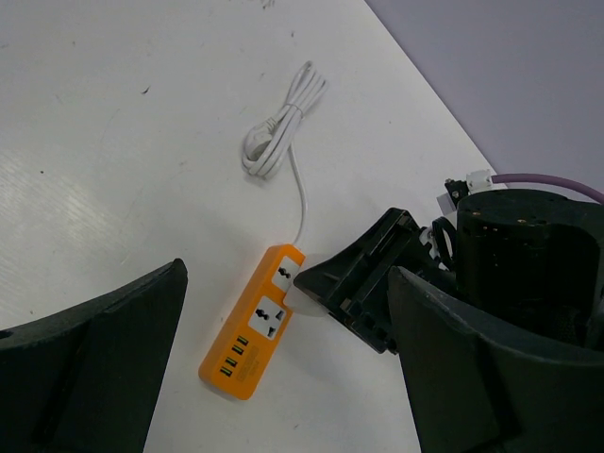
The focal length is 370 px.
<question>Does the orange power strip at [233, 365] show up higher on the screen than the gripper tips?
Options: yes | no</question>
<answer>no</answer>
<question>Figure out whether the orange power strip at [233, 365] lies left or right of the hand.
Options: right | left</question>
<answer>left</answer>
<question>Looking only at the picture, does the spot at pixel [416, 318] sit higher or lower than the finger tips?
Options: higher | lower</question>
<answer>lower</answer>
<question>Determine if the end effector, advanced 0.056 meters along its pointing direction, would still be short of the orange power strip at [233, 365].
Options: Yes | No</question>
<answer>No</answer>
